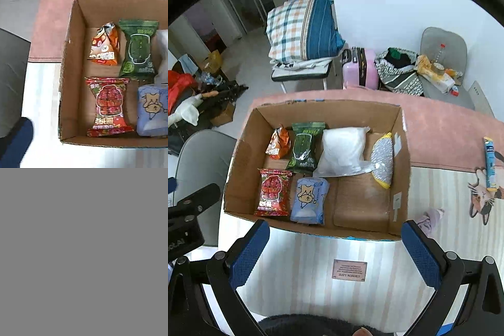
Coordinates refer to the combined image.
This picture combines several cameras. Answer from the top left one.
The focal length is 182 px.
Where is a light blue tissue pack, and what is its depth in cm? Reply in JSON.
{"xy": [156, 110], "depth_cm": 30.8}
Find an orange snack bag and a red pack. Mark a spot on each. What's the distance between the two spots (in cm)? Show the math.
Orange snack bag: at (105, 48), depth ≈ 33.0 cm
Red pack: at (108, 105), depth ≈ 30.8 cm
Offset in the image plane ≈ 10.0 cm
Depth offset = 33.0 - 30.8 = 2.2 cm
Distance = sqrt(offset in the image plane^2 + depth offset^2) = sqrt(10.0^2 + 2.2^2) = 10.2 cm
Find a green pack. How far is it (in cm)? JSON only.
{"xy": [138, 49], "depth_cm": 33.4}
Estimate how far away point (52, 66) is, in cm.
38.8
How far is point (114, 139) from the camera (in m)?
0.28
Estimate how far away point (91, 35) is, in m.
0.39
